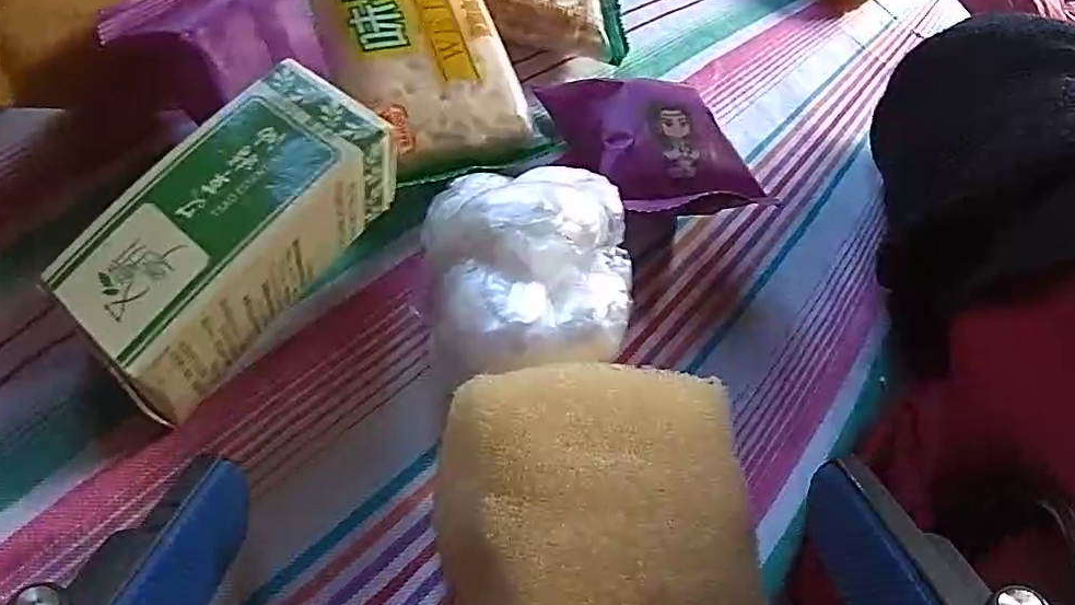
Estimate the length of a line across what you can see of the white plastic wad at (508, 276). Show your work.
True size ≈ 4.2 cm
Edge pixels: (430, 285), (630, 263)
Size in the image = √((630 − 430)² + (285 − 263)²) = 201 px
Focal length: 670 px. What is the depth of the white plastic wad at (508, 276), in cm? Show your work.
Distance from the camera = focal length × true size / size in the image = 670 × 4.2 / 201 = 14.0 cm
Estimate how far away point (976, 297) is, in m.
0.154
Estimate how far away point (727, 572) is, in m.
0.105
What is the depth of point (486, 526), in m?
0.096
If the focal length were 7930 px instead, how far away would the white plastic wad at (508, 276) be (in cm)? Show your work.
Distance from the camera = focal length × true size / size in the image = 7930 × 4.2 / 201 = 165.7 cm
